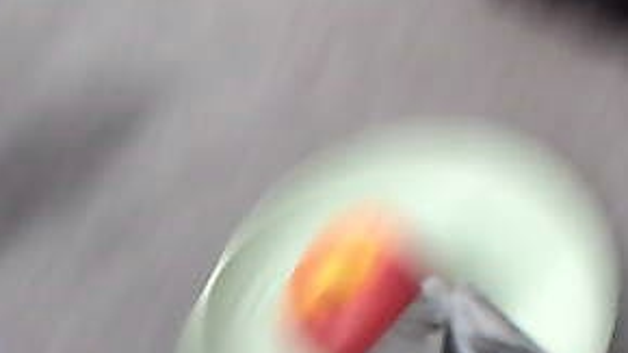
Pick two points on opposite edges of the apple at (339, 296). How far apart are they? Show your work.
Real size ≈ 6.8 cm
Edge pixels: (295, 345), (399, 232)
Size in pixels = sqrt((399 - 295)^2 + (345 - 232)^2) = 154 px
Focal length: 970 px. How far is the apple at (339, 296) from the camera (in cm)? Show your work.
Depth = focal length * real size / size in pixels = 970 * 6.8 / 154 = 42.8 cm
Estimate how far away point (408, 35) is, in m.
0.608
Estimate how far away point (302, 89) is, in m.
0.590
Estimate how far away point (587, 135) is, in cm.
53.3
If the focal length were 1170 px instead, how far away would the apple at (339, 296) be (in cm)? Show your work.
Depth = focal length * real size / size in pixels = 1170 * 6.8 / 154 = 51.7 cm
